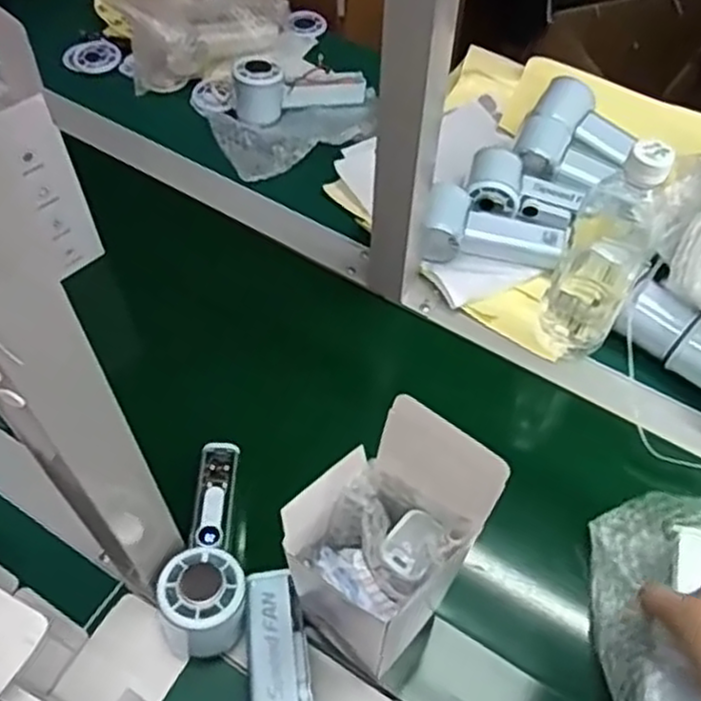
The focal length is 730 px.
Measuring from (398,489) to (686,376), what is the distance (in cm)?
34.8

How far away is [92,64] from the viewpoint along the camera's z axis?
904mm

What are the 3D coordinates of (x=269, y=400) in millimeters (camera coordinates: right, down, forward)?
(-102, 63, 919)

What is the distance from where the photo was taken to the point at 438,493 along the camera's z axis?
398mm

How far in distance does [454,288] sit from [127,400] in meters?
0.430

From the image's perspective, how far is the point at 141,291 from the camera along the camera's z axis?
2.695ft

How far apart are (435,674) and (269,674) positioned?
73.3 cm

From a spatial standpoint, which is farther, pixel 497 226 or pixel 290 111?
pixel 290 111

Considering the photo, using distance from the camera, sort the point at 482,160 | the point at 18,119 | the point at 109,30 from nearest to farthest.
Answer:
the point at 18,119
the point at 482,160
the point at 109,30

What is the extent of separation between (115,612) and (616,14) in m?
1.610

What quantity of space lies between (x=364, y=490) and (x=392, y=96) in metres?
0.282

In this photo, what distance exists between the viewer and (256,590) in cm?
53.4

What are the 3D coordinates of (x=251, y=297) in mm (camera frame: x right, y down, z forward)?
(-116, -62, 862)

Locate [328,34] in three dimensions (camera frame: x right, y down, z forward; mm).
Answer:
(-29, -411, 954)

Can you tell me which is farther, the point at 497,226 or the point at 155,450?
the point at 155,450

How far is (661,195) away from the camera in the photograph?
0.679 m

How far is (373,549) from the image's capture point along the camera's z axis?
0.422m

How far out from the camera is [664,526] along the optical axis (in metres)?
0.542

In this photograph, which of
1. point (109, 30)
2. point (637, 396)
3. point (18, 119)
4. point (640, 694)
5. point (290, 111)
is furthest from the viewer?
point (109, 30)

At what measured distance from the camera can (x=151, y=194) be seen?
2.478ft

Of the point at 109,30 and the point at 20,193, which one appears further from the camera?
the point at 109,30

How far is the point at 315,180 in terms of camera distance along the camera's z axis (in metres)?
0.782

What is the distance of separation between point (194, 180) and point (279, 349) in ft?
0.773
